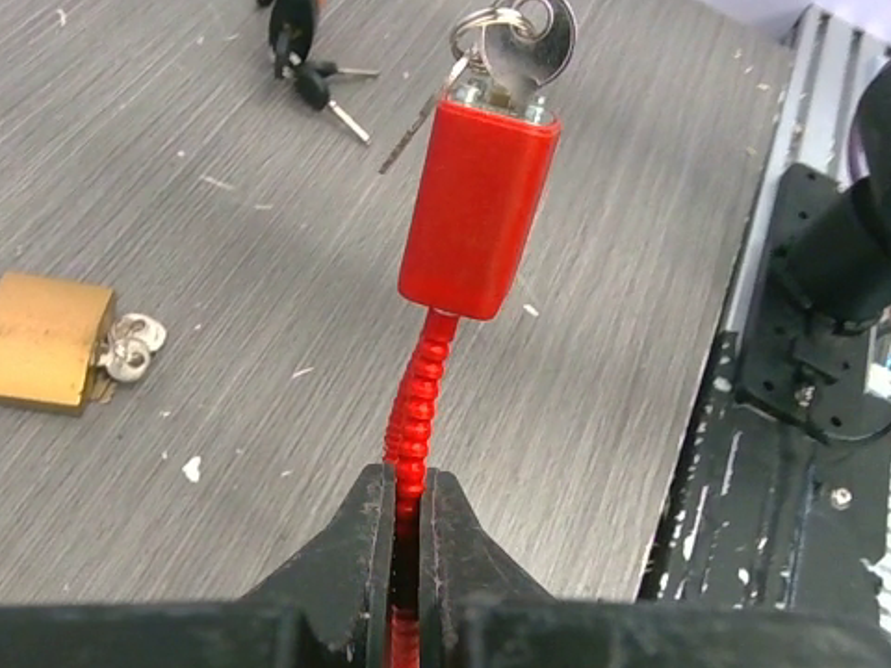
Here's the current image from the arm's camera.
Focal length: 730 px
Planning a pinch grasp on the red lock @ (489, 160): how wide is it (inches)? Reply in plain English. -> About 0.7 inches.
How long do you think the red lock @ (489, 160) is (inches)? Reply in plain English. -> About 1.2 inches.
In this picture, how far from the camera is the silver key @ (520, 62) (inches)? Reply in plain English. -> Roughly 4.3 inches from the viewpoint.
